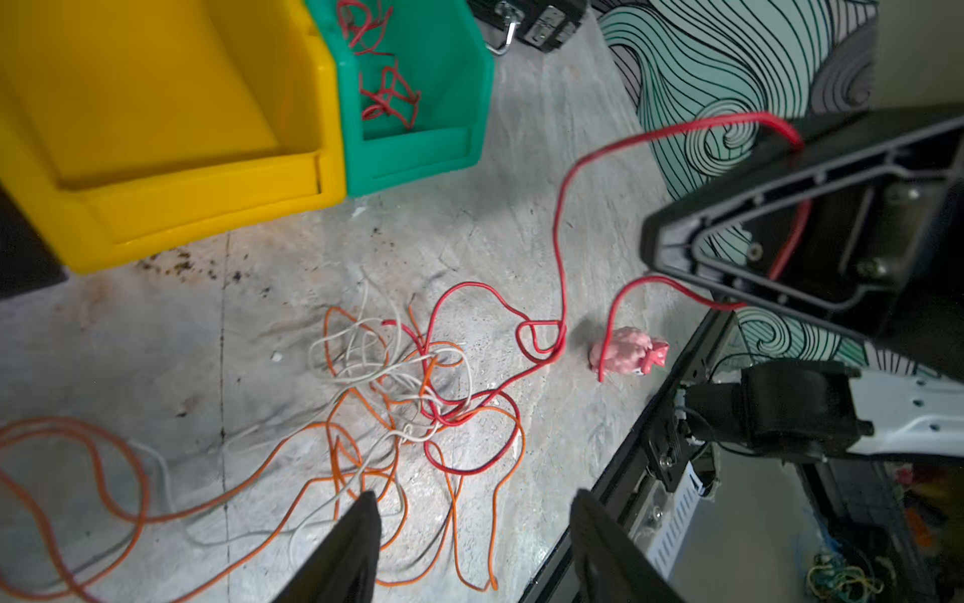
What's the left/right, up/down, in/out move that gets the jaws onto the green plastic bin near [433, 38]? Report lengths in mm.

left 27 millimeters, then up 143 millimeters, then forward 244 millimeters

I'm the arm. In my wrist camera, how far is the yellow plastic bin near [172, 124] above or below where I'm pointing? Report lengths in mm.

up 90 millimeters

Does the end effector need a leftward or rightward shift to align with the small pink plush toy?

right

The yellow plastic bin near [172, 124] sideways from the fingers: how far? Report lengths in mm.

left 161 millimeters

Please tell me the depth of the yellow plastic bin near [172, 124] as seen from the camera. Report lengths in mm.

approximately 183 millimeters

